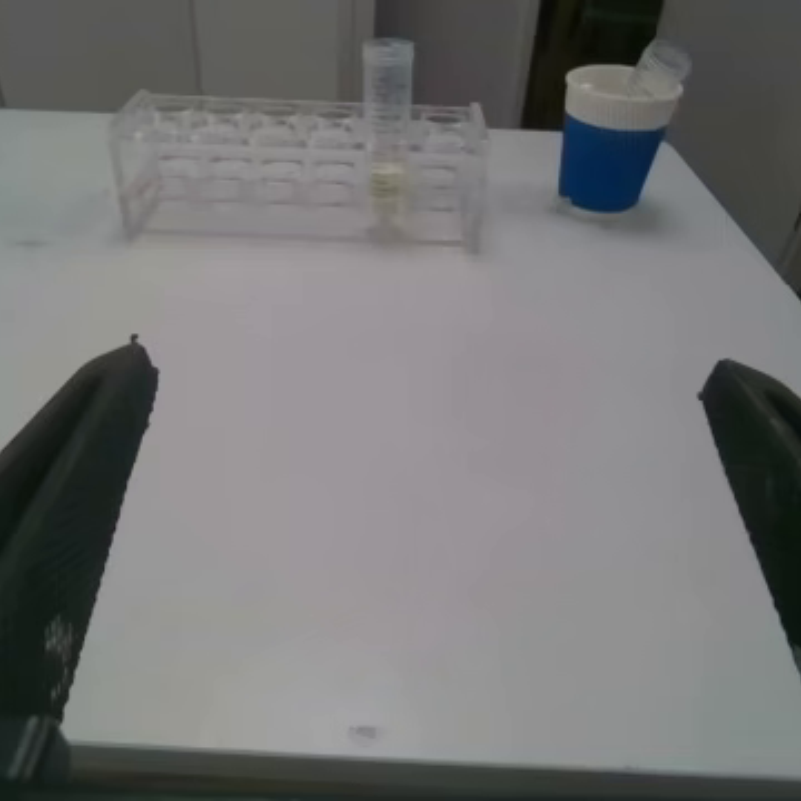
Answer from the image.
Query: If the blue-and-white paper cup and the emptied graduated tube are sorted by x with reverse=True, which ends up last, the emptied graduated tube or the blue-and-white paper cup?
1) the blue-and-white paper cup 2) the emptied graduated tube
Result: 2)
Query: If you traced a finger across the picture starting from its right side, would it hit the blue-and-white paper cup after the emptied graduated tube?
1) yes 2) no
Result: 2)
